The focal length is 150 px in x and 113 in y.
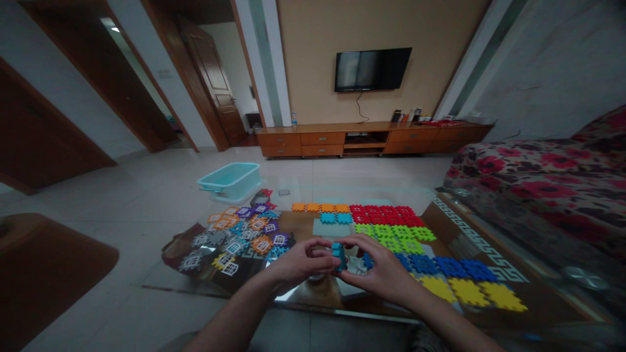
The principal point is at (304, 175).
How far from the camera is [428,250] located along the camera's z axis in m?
0.713

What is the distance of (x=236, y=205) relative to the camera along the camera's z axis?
0.657 m

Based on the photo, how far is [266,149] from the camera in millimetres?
1949

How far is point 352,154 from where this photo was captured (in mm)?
1943

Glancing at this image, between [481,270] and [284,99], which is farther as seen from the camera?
[284,99]

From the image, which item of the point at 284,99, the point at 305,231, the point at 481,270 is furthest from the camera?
the point at 284,99

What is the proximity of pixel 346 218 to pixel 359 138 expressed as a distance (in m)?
1.744

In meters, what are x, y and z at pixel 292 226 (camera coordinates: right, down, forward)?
(-0.068, 0.381, 0.847)

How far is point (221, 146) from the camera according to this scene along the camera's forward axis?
2.583 m

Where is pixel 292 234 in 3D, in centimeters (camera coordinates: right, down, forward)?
(-6.9, 43.0, 83.0)

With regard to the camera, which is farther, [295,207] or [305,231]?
[305,231]

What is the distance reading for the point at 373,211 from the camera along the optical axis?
56.1 cm

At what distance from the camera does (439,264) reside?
1.247 feet

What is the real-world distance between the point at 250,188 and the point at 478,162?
1.297 metres

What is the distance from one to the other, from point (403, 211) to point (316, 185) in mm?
1414

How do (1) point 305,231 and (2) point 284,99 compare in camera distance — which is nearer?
(1) point 305,231

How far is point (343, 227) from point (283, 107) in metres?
1.926

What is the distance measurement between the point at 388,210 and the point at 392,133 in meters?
1.559

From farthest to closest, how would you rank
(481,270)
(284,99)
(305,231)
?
(284,99), (305,231), (481,270)

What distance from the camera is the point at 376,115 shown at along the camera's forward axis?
193.9 centimetres

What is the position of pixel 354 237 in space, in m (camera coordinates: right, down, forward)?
(0.095, 0.159, 0.293)

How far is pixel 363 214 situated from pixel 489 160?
35.84 inches

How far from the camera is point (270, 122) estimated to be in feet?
6.624
